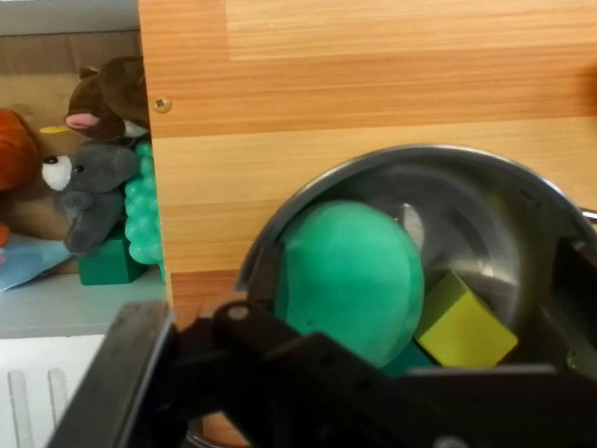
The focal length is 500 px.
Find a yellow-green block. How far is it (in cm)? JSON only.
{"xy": [462, 335], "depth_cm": 20.4}
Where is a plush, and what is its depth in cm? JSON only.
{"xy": [86, 174], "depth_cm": 28.3}
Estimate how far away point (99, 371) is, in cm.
9.4
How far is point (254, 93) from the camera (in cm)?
21.7
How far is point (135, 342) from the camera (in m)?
0.101
